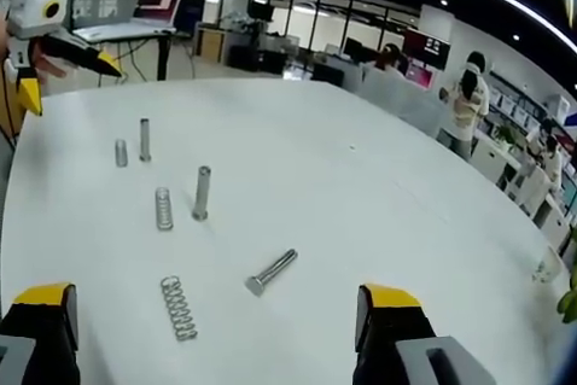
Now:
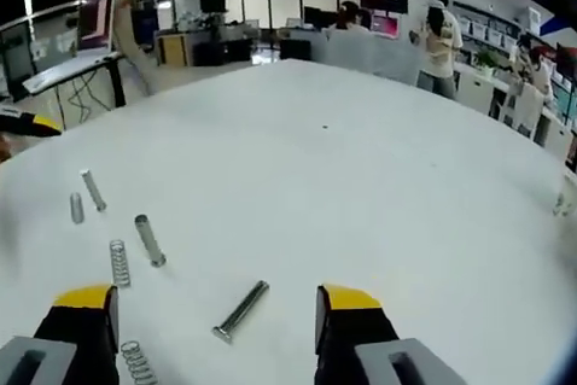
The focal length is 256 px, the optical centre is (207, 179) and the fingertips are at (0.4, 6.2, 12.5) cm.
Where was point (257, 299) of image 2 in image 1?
[286, 265]
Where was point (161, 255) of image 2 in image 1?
[204, 211]
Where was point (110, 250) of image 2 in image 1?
[155, 196]
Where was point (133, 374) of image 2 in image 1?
[170, 310]
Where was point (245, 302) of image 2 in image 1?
[276, 263]
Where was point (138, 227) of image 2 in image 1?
[199, 176]
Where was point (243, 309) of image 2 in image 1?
[274, 269]
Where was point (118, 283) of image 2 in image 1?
[161, 226]
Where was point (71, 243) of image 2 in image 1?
[111, 184]
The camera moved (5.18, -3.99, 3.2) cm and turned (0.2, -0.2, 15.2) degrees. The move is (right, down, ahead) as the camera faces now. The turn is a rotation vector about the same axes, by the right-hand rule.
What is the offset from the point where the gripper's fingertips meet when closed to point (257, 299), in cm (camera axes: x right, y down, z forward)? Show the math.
Match in image 1: (286, 265)
Lens distortion: too large to triangulate
Estimated depth ≈ 18.9 cm
Right of the camera ≈ 4.0 cm
Down from the camera ≈ 9.8 cm
From the fingertips = (right, down, depth) - fingertips = (4.0, 9.8, 18.9) - (0.4, 6.2, 12.5) = (3.6, 3.6, 6.4) cm
Between the fingers? no
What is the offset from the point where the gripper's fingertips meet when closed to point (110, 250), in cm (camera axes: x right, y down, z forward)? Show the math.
Match in image 1: (155, 196)
Lens distortion: too large to triangulate
Estimated depth ≈ 25.1 cm
Right of the camera ≈ -10.3 cm
Down from the camera ≈ 7.6 cm
From the fingertips = (right, down, depth) - fingertips = (-10.3, 7.6, 25.1) - (0.4, 6.2, 12.5) = (-10.7, 1.4, 12.6) cm
Between the fingers? no
